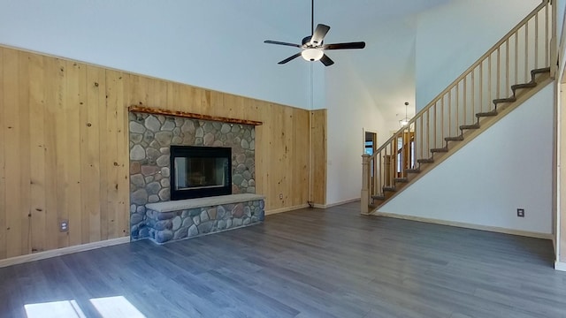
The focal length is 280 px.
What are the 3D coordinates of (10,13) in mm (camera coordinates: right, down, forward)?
(-2917, -1556, 3043)

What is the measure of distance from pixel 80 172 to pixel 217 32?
3.05 m

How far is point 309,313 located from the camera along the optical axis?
81.5 inches

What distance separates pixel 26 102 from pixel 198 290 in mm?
2852

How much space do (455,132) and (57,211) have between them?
21.3ft

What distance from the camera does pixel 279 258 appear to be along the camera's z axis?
324 centimetres

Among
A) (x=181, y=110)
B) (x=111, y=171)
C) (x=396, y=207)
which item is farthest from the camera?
(x=396, y=207)

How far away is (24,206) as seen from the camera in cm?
316

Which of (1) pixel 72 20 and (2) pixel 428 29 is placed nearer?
(1) pixel 72 20

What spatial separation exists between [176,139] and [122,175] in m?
0.92

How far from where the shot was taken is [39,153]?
3.25m

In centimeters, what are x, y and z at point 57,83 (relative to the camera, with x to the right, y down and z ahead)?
(-267, -89, 337)

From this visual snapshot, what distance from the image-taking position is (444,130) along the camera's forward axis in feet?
18.4

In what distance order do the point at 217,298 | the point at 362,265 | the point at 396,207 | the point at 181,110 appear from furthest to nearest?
the point at 396,207, the point at 181,110, the point at 362,265, the point at 217,298

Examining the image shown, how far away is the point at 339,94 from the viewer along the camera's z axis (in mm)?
7078

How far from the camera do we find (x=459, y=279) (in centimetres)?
262

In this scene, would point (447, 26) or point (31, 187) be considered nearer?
point (31, 187)

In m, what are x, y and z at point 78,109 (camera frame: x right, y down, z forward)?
(-2.53, -0.62, 3.52)

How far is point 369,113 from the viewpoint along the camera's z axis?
27.5ft

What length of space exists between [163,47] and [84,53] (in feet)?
3.39

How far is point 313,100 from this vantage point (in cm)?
682

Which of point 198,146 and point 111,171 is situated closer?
point 111,171

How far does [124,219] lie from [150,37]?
2.60 meters
